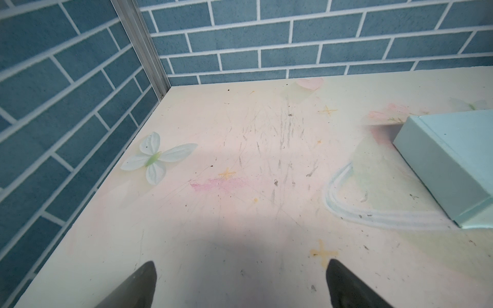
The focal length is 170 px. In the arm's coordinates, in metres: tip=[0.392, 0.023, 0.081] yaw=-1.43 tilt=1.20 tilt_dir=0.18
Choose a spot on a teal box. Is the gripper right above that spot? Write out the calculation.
Teal box: at (444, 144)
Going straight down, the gripper lands at: (247, 293)
Error right in the picture ≈ 0.200 m
Error up in the picture ≈ 0.101 m
Picture right, in the arm's axes = (cos(yaw), sin(yaw)) = (cos(-1.43), sin(-1.43)) = (0.140, -0.990)
Picture up, in the arm's axes = (-sin(yaw), cos(yaw)) = (0.990, 0.140)
Move = error right × picture right + error up × picture up = 0.200 × (0.140, -0.990) + 0.101 × (0.990, 0.140) = (0.128, -0.184) m
Goal = tip + move = (0.392, 0.023) + (0.128, -0.184) = (0.520, -0.161) m
Distance to move = √(0.128² + (-0.184)²) = 0.224 m
Lined up (within 0.02 m)? 0.224 ≥ 0.02, so no
